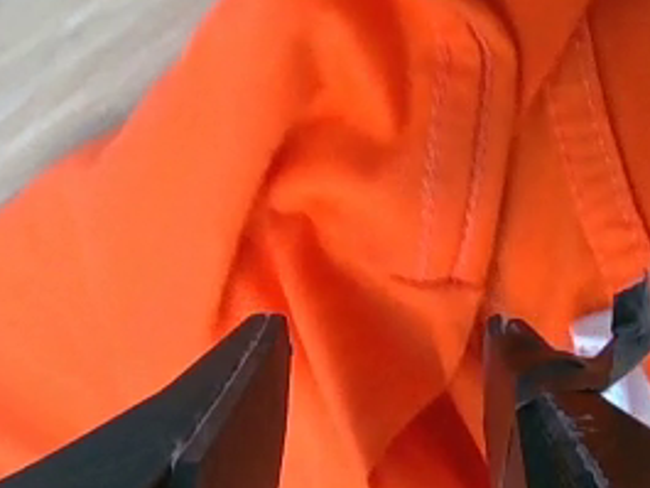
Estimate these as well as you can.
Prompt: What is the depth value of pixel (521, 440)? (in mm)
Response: 111 millimeters

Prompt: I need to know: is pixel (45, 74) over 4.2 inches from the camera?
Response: Yes

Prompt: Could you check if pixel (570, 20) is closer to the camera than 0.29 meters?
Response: Yes

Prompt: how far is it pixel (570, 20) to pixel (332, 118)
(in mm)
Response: 52 millimeters

